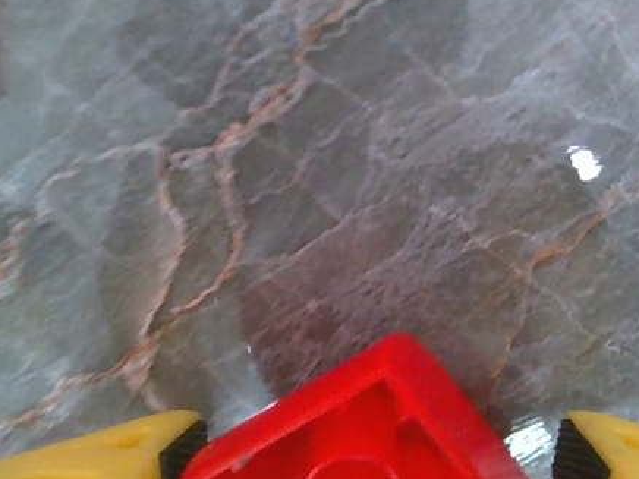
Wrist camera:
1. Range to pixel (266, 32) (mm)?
73
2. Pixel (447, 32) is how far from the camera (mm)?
72
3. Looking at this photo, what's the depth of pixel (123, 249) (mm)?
87
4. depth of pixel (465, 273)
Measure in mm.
86
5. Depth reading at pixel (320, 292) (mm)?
88
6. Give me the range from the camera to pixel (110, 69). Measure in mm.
76
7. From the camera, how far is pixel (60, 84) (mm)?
77
